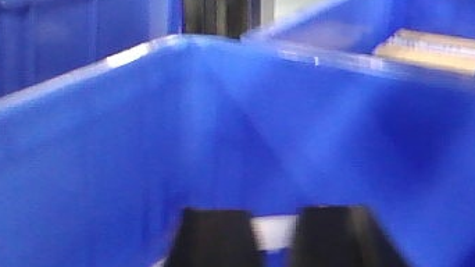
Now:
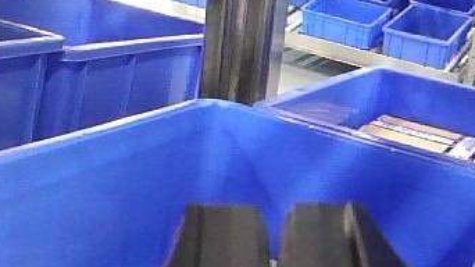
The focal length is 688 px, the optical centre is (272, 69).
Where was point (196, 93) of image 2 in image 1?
[180, 27]
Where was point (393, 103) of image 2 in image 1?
[411, 16]
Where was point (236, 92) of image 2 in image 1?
[226, 21]
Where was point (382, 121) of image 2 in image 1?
[400, 37]
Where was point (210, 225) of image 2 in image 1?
on the gripper
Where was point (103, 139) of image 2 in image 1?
[29, 114]
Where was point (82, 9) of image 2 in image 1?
out of view
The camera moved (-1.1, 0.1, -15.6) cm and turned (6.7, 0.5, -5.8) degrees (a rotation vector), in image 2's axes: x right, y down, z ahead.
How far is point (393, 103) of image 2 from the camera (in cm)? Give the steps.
Same point in image 1: (411, 16)
Lens distortion: small
With the camera's turn undone = (411, 16) rotated by (-6.7, -0.5, 5.8) degrees = (405, 110)
Shift in x = 405 - 393 = 12 px
Pixels from centre = 405 - 272 = 133 px
Depth = (focal length * move right - pixels from centre * move ahead) / shift = (688 * (-1.1) - 133 * (-15.6)) / 12 = (-756.8 - (-2074.8)) / 12 = 1318 / 12 = 109.8 cm
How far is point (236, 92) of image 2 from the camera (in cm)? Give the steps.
Same point in image 1: (226, 21)
Lens distortion: small
With the camera's turn undone = (226, 21) rotated by (-6.7, -0.5, 5.8) degrees = (221, 97)
Shift in x = 221 - 236 = -15 px
Pixels from centre = 221 - 272 = -51 px
Depth = (focal length * move right - pixels from centre * move ahead) / shift = (688 * (-1.1) - (-51) * (-15.6)) / (-15) = (-756.8 - 795.6) / (-15) = -1552.4 / (-15) = 103.5 cm
